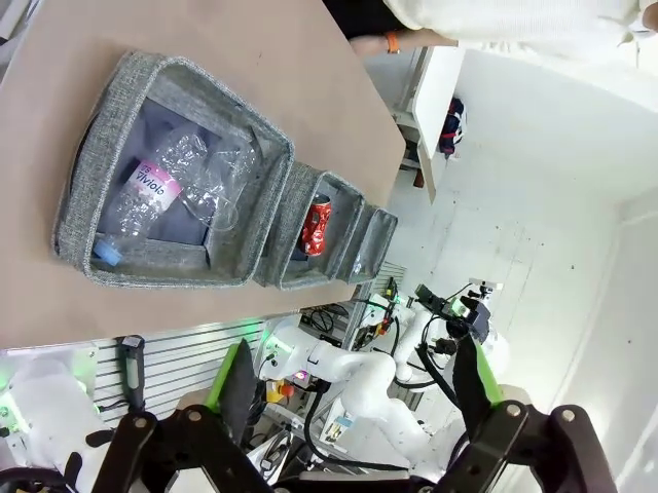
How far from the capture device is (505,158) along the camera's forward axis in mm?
3567

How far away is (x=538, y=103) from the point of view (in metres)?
2.25

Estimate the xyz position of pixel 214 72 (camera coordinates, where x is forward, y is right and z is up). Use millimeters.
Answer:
(426, -155, 232)

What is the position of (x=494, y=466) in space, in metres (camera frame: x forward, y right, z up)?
(0.073, 0.038, -0.052)

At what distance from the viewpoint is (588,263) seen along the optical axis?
3201mm

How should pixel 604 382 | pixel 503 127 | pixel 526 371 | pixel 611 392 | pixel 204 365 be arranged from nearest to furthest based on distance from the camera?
pixel 204 365 < pixel 611 392 < pixel 604 382 < pixel 503 127 < pixel 526 371

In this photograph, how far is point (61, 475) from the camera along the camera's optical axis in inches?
12.62

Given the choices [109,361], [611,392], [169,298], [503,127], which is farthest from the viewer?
[503,127]

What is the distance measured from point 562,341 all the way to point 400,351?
231.1 cm

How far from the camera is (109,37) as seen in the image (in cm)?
27.6

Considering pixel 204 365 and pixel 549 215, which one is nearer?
pixel 204 365

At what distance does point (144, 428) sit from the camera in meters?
0.09

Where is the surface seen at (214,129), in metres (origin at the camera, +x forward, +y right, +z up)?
(0.459, -0.159, 0.162)

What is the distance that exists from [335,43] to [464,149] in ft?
11.29

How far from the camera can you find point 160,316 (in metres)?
0.49

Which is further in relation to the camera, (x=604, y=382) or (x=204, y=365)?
(x=604, y=382)

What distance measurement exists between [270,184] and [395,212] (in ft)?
11.50

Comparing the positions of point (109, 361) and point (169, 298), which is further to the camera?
point (109, 361)

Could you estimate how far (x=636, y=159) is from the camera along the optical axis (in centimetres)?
214.2

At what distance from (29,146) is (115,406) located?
561mm

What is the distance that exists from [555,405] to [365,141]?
3.59 m

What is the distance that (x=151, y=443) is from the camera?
0.279 ft

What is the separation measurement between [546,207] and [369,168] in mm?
3166
